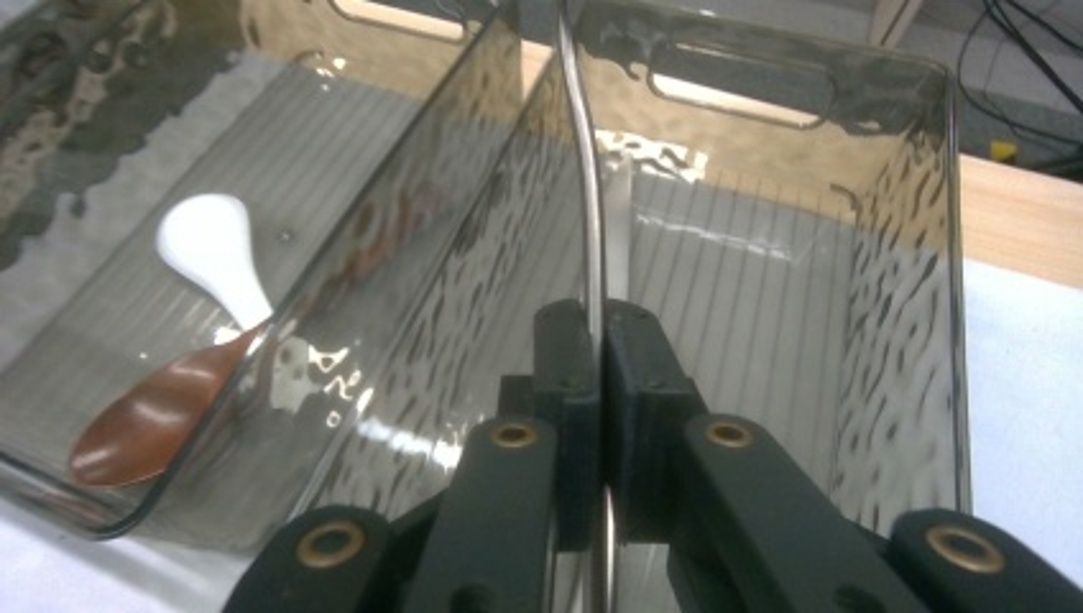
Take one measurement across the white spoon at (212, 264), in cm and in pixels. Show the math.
Real size: about 3.4 cm
Edge pixels: (178, 273), (252, 255)
Size in pixels = sqrt((252 - 178)^2 + (273 - 255)^2) = 76 px
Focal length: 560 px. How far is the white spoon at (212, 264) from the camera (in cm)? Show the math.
Depth = focal length * real size / size in pixels = 560 * 3.4 / 76 = 25.1 cm
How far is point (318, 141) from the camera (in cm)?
30.1
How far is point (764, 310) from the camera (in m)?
0.248
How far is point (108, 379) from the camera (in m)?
0.235
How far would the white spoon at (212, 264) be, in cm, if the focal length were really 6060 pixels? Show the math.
Depth = focal length * real size / size in pixels = 6060 * 3.4 / 76 = 271.1 cm
